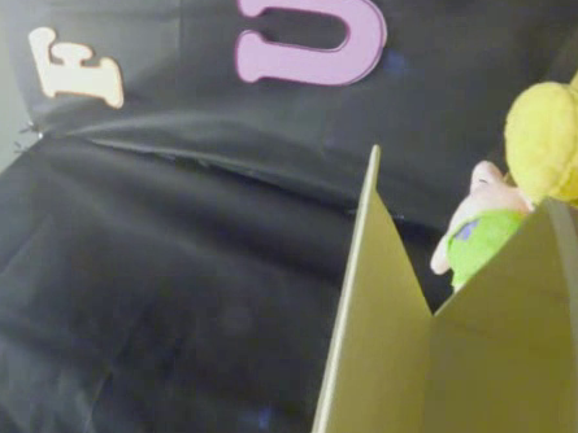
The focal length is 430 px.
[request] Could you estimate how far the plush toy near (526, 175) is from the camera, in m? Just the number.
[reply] 0.468
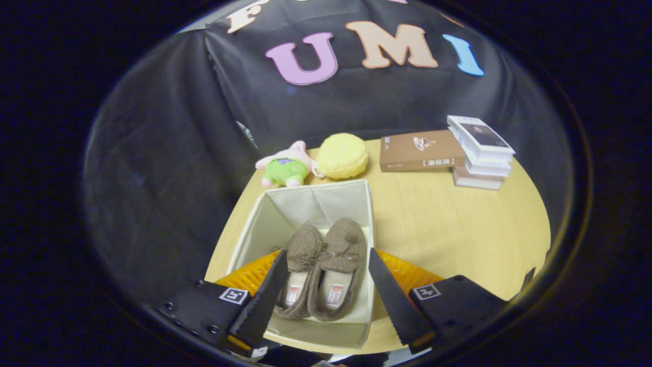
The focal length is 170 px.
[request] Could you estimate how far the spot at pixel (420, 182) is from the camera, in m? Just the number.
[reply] 0.431
